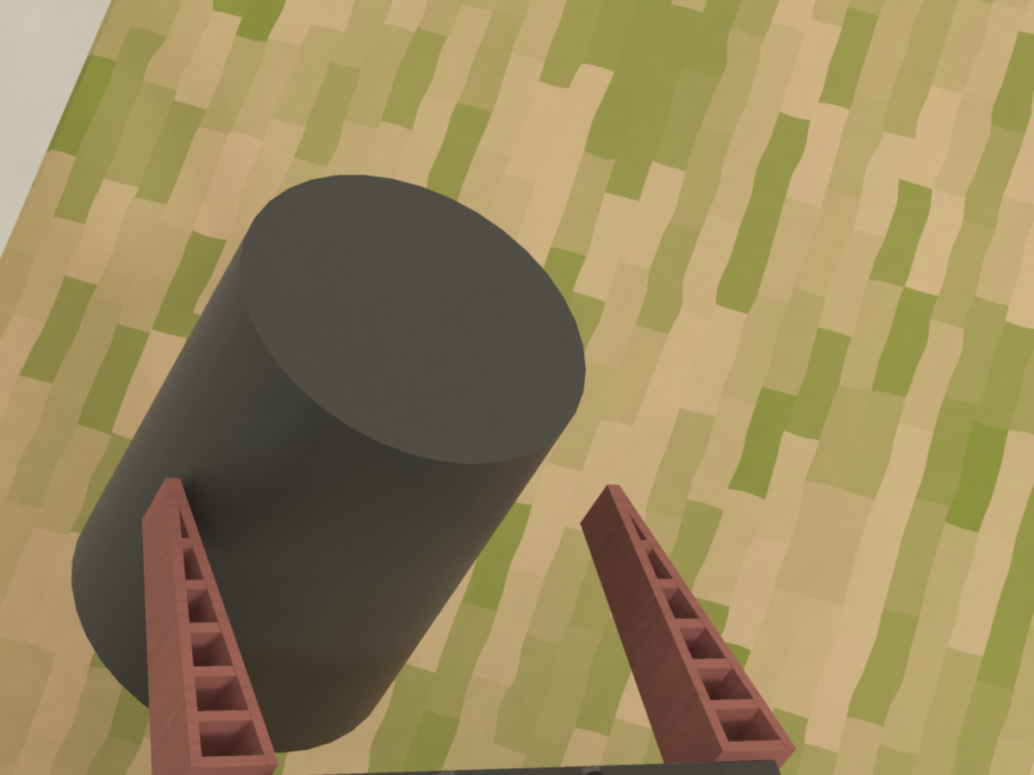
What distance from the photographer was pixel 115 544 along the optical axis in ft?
2.562

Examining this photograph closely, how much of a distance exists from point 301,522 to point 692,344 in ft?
0.671

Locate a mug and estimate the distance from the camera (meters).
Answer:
(339, 442), 0.723 meters

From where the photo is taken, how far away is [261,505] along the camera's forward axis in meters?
0.741

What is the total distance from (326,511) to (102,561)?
2.86 inches

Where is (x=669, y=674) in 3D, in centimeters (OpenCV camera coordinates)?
(3.3, 6.2, 78.3)

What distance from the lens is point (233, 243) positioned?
0.934 metres

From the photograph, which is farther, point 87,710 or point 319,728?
point 87,710

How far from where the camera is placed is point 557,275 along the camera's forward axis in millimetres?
929

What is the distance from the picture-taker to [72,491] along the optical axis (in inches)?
35.61

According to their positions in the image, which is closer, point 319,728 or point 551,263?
point 319,728

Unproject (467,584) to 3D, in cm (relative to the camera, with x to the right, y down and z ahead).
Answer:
(-1.2, 4.8, 89.3)

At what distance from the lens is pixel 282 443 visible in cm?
73.0

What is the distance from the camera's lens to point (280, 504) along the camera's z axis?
0.739m

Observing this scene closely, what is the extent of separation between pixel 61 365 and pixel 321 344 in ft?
0.667

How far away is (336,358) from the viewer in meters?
0.730

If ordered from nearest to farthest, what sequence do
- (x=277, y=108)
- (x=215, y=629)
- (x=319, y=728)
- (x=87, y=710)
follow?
(x=215, y=629), (x=319, y=728), (x=87, y=710), (x=277, y=108)

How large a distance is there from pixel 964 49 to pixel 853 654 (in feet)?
0.572
